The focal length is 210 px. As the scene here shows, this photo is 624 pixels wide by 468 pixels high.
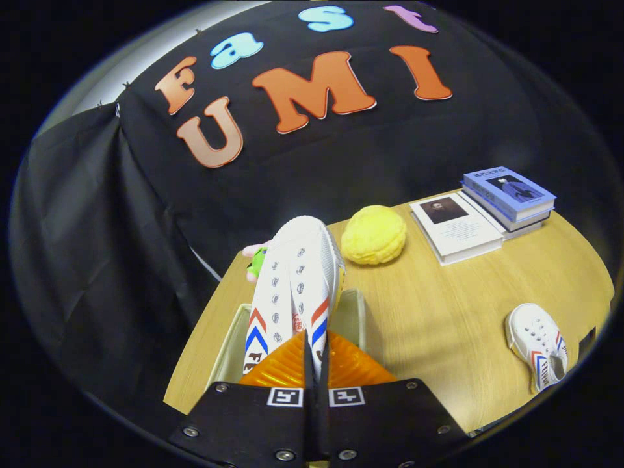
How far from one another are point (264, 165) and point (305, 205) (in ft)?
0.764

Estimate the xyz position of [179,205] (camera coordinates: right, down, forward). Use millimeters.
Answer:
(-632, -165, 872)

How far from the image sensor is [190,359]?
1.338 ft

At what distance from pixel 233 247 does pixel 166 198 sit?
43.8cm

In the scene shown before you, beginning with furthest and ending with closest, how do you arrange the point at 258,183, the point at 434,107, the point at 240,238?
1. the point at 240,238
2. the point at 258,183
3. the point at 434,107

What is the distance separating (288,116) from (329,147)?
0.190 m

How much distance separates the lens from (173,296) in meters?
0.817

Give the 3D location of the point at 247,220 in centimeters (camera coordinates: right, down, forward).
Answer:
(-27.7, -7.0, 88.3)

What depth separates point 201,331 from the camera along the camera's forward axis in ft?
1.630

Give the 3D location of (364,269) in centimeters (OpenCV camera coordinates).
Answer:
(12.2, 9.4, 47.9)

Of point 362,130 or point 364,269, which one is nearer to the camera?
point 364,269

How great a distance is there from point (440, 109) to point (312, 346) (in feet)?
2.680

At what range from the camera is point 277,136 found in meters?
0.667

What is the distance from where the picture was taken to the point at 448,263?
0.379 metres

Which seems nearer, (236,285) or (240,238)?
(236,285)

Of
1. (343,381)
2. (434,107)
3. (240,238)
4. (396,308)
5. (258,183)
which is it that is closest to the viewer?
(343,381)

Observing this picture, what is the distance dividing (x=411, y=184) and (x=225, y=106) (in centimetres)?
76.0

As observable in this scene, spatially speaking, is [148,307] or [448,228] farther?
[148,307]

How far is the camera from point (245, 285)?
0.619m

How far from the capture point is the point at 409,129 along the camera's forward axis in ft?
1.893

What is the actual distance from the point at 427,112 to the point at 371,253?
589mm

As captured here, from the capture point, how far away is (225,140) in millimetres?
694

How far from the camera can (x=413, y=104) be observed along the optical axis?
0.522 m
